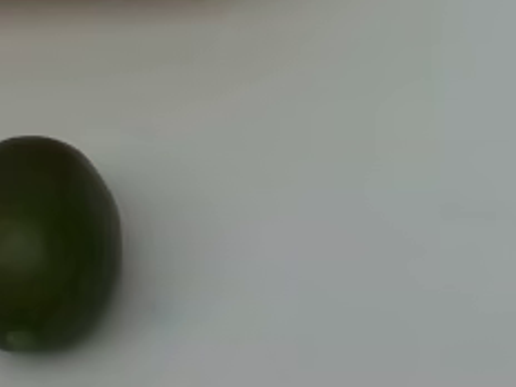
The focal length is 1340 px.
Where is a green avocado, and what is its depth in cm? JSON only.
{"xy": [27, 241], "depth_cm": 40.8}
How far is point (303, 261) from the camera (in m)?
0.452
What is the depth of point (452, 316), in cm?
43.1
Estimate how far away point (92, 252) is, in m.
0.418
